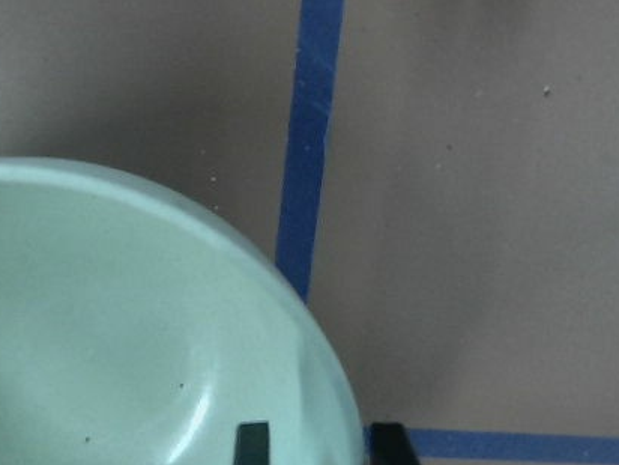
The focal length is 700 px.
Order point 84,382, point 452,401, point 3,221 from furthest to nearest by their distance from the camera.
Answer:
point 452,401 > point 84,382 > point 3,221

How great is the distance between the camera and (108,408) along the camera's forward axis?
19.0 cm

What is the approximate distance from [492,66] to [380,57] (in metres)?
0.027

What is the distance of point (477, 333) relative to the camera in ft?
0.654

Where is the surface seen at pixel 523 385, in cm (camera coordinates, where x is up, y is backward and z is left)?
(-4.4, -20.7, -6.2)

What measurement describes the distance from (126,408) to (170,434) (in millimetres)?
14

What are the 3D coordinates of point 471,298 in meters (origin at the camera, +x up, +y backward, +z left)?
(-0.018, -0.195, -0.044)

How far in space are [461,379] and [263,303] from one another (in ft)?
0.244

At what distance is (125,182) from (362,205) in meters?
0.069

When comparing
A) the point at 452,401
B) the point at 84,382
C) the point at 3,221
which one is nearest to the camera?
the point at 3,221

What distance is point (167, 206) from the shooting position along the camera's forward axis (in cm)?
12.6

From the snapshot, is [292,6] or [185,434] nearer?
[292,6]

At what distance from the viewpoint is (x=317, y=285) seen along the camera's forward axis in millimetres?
190

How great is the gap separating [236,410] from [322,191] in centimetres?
6.2

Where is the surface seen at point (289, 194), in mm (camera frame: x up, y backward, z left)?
(10, -180, 5)

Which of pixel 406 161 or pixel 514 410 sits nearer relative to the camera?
pixel 406 161

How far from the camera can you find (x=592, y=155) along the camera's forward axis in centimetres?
18.3

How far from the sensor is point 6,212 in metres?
0.162

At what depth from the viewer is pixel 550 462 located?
21.7 centimetres

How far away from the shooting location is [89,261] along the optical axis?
0.172 m

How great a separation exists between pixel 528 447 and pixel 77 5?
0.176 metres

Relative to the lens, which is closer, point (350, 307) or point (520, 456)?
point (350, 307)

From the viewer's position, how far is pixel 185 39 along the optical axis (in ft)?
0.538
